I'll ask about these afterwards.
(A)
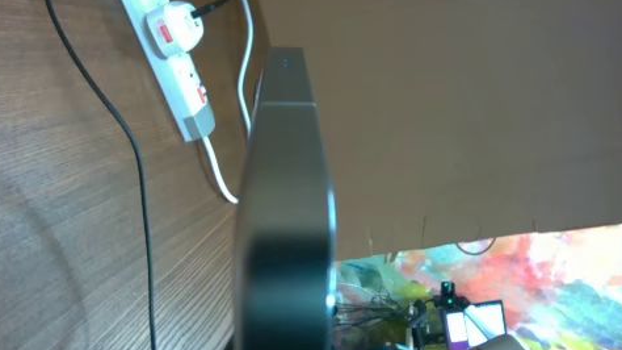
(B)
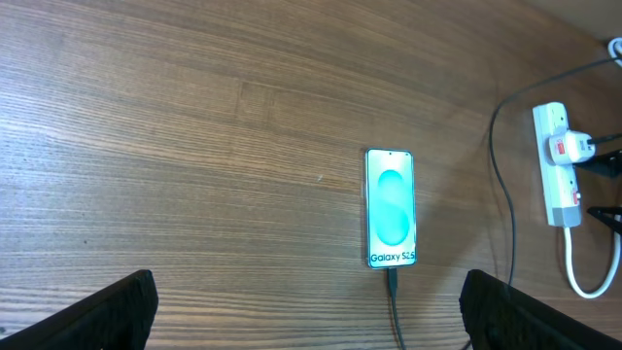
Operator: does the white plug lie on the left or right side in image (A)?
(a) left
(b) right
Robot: a
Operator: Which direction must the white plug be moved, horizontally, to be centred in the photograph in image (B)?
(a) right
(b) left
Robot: b
